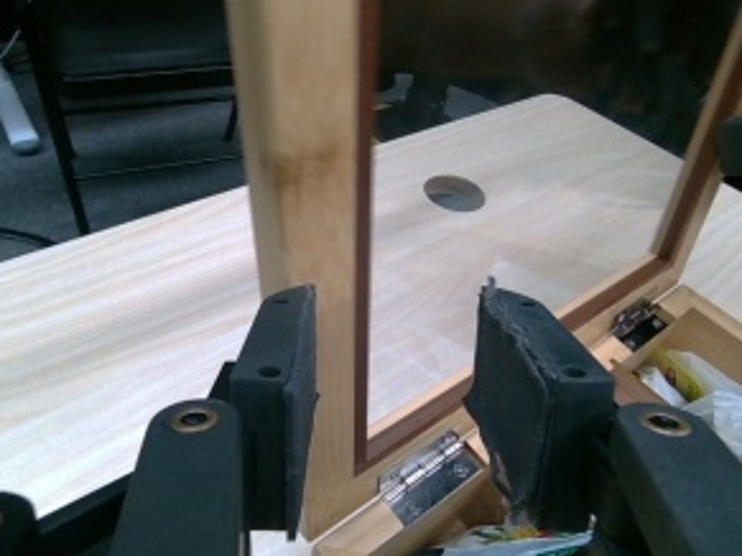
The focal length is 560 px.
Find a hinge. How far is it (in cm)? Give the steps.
Position in the image: (439, 468)
Endpoints: (414, 456), (443, 498)
Size in pixels = √((443 - 414)² + (498 - 456)²) = 51 px
Actual size ≈ 1.7 cm
Depth = focal length · actual size / size in pixels = 560 · 1.7 / 51 = 18.7 cm
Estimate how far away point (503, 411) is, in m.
0.088
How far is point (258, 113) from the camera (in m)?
0.107
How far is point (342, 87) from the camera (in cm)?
11.1
